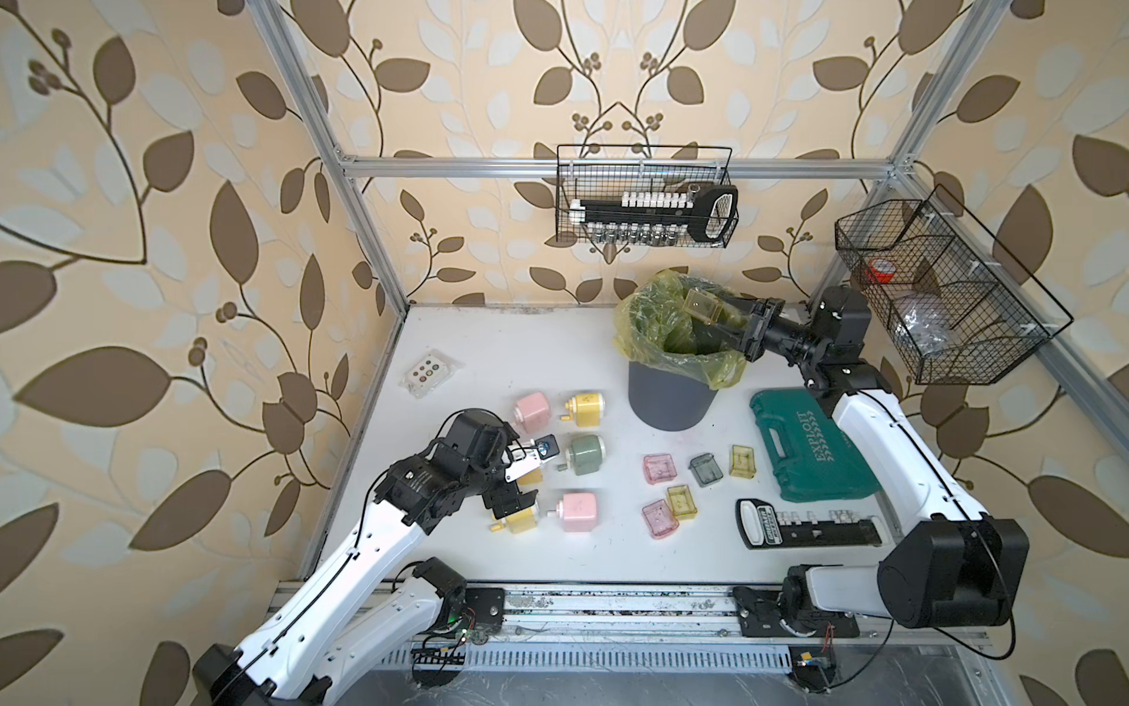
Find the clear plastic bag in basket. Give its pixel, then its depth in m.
(927, 326), 0.709 m
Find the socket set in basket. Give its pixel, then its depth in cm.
(709, 213), 85.4 cm
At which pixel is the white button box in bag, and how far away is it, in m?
(431, 369), 1.051 m
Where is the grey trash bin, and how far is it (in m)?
(663, 400), 0.981 m
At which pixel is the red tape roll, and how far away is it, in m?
(880, 271), 0.818 m
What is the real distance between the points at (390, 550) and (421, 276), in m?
0.877
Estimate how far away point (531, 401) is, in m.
0.954
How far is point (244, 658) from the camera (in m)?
0.397
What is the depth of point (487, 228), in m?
1.067
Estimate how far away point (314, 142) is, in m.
0.878
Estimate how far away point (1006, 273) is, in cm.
69.8
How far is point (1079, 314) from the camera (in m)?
0.598
